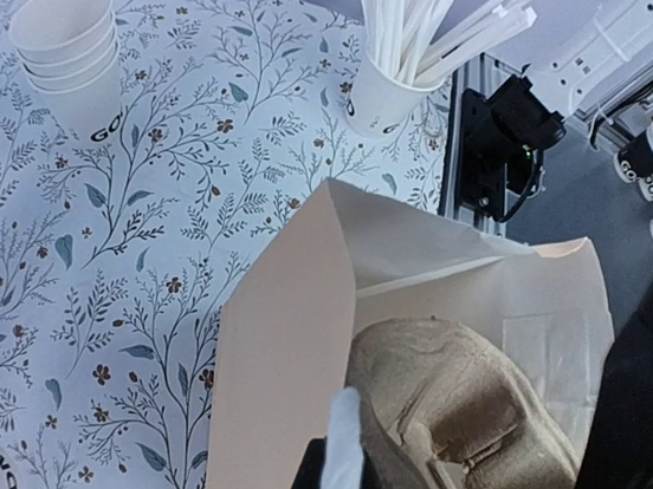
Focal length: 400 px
Input: Tell me how far it is between the spot at (95,97) and the spot at (626,249). (in centimeters) Number only.
Output: 74.8
Input: Please compute the straight-line distance between the spot at (121,34) and the spot at (288,93). (in centimeters) Number only.
Output: 23.5
Input: Which of the spot at (121,34) or the spot at (626,249) is the shorter distance from the camera?
Output: spot at (121,34)
Input: How much is the distance from the spot at (228,256) to the spot at (315,109) in centimeters? Number only.
Output: 20.4
Input: Which of the spot at (228,256) or the spot at (288,93) is the shorter distance from the camera?
Output: spot at (228,256)
